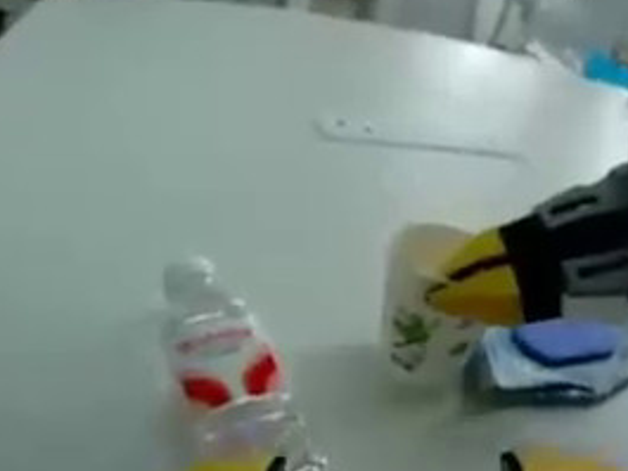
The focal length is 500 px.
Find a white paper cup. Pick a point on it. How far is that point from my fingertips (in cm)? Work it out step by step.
Where the fingertips would meet: pixel (370, 440), depth ≈ 12.4 cm
White paper cup: pixel (423, 346), depth ≈ 27.5 cm
Ahead = object depth - fingertip depth = 27.5 - 12.4 = 15.1 cm
Right of the fingertips ≈ 2.6 cm
Down from the fingertips ≈ 0.5 cm
Distance = √(ahead² + right² + down²) = √(15.1² + 2.6² + 0.5²) = 15.3 cm
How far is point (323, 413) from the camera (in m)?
0.272
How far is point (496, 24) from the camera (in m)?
3.174
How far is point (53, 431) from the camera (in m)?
0.205
